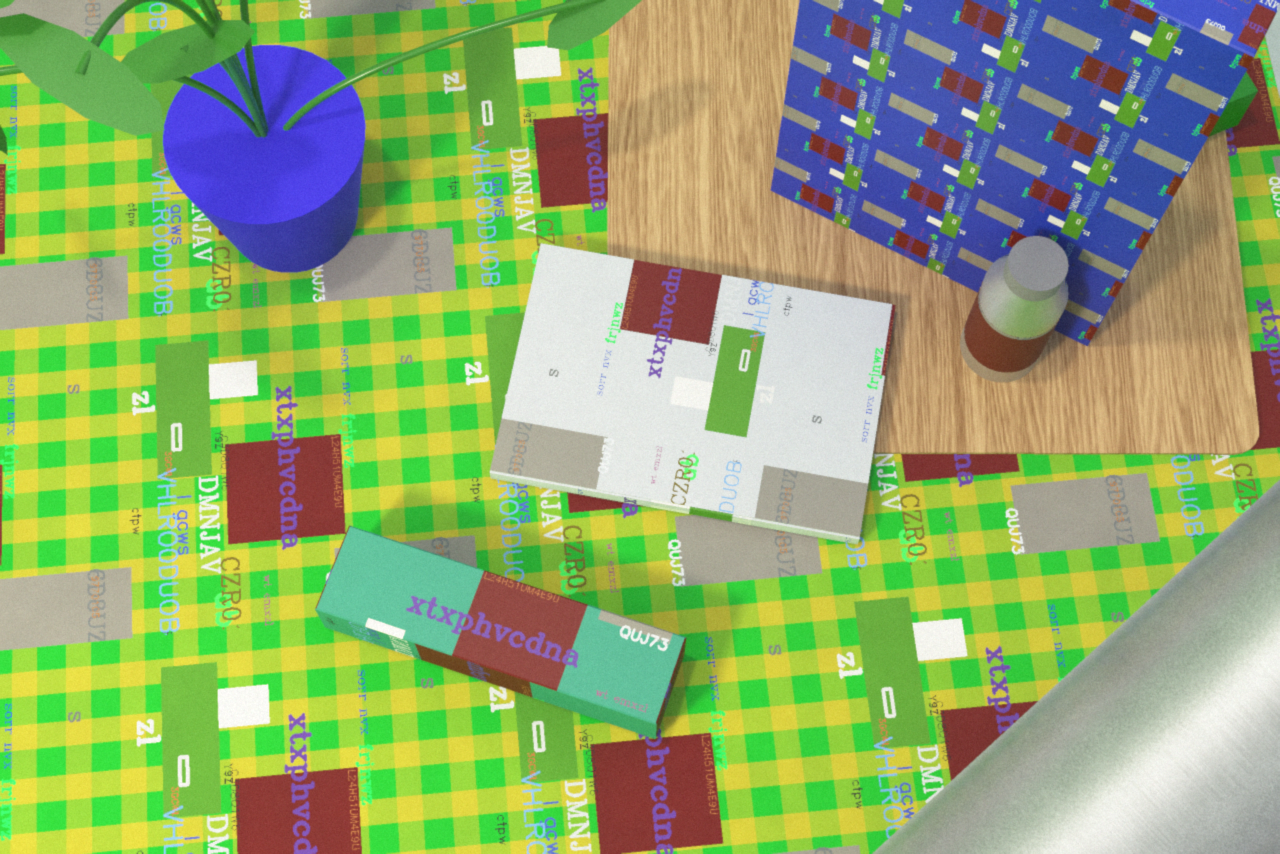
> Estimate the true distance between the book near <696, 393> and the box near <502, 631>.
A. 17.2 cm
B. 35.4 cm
A.
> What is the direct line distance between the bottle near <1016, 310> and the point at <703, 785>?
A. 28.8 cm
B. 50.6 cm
A.
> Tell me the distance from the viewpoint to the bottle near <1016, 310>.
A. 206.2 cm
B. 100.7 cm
B.
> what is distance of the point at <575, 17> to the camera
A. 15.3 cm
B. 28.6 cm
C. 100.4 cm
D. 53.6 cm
C.
